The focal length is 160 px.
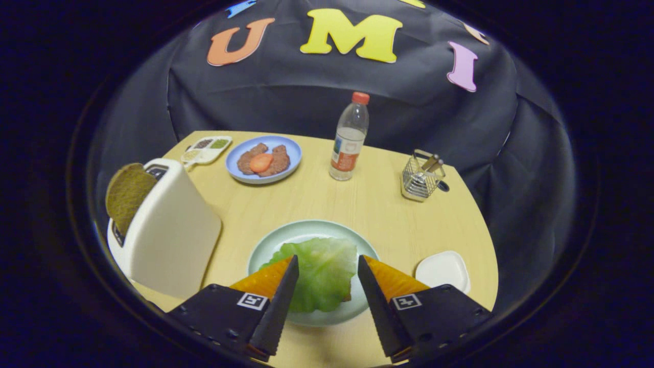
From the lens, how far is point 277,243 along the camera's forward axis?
0.819ft

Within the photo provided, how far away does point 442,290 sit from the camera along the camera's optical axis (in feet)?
0.19

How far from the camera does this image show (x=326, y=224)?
0.28 m

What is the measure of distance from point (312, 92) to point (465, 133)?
749 mm

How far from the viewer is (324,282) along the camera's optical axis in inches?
7.30

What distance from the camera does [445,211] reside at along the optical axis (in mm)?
377

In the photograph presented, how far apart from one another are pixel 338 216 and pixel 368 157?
28.2 cm

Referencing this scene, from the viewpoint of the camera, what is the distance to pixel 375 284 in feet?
0.29

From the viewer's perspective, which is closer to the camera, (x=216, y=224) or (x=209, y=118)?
(x=216, y=224)

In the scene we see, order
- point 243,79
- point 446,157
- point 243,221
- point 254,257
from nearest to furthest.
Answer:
1. point 254,257
2. point 243,221
3. point 243,79
4. point 446,157

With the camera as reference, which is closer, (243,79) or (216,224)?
(216,224)

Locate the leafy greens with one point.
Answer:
(322, 271)

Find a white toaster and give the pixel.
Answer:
(168,230)

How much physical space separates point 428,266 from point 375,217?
0.17 m

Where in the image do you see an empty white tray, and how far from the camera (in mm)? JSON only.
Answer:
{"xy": [443, 270], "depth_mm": 236}

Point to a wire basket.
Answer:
(420,179)

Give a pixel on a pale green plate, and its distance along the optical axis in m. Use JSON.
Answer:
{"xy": [286, 235], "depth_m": 0.262}

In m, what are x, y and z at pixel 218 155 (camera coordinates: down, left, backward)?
(-0.113, 0.351, -0.415)

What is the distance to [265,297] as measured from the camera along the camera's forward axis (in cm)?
6.9

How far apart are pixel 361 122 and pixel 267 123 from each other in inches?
19.59

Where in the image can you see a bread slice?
(126,194)

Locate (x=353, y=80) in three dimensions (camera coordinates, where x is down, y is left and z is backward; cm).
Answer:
(-45.8, -8.1, -48.9)

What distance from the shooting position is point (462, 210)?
1.271ft
